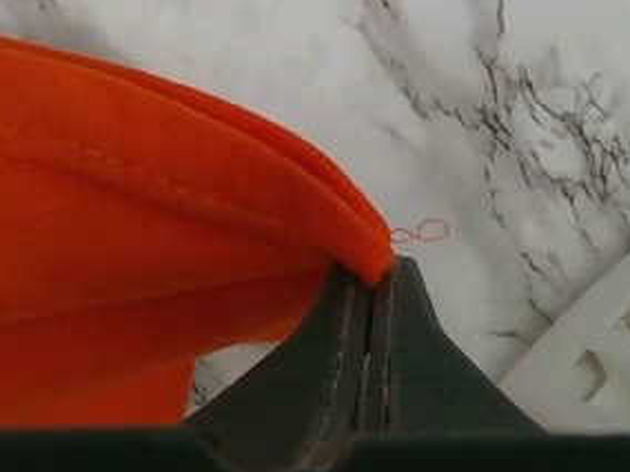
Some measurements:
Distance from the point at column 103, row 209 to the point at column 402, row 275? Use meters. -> Approximately 0.060 m.
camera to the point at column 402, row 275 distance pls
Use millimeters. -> It's about 136 mm away.
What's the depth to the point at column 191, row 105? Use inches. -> 6.6 in.
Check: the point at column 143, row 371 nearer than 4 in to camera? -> No
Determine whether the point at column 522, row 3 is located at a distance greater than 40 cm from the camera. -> No
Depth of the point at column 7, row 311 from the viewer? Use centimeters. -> Estimated at 16.5 cm.
